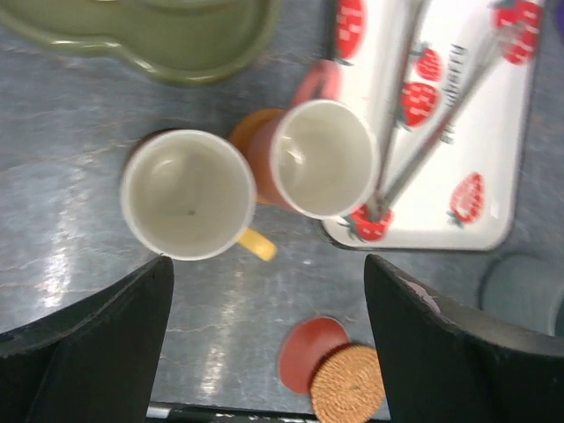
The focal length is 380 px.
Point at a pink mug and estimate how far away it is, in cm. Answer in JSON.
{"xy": [311, 154], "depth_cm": 32.0}
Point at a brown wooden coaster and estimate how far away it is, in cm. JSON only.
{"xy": [347, 391], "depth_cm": 41.7}
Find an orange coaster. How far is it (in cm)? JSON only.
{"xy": [241, 136], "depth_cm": 34.3}
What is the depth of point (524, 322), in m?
0.425
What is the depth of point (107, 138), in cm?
31.3
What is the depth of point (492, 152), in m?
0.451
